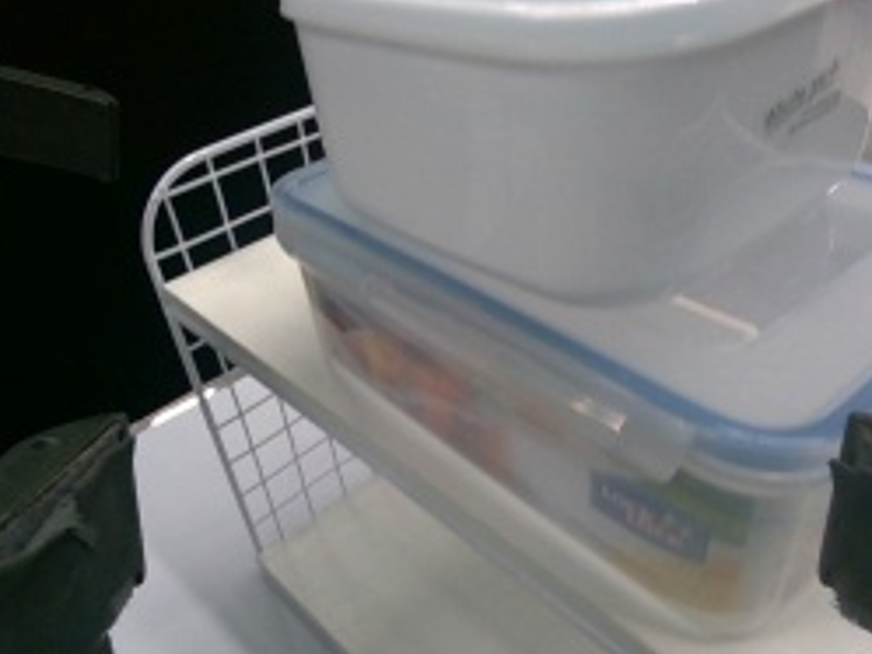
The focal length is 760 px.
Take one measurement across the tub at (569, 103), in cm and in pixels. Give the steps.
Real size ≈ 12.8 cm
Opposite edges: (327, 143), (863, 143)
Apparent size = 863 - 327 = 536 px
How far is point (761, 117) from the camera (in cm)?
14.4
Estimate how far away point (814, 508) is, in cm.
15.6
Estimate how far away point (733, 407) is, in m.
0.142
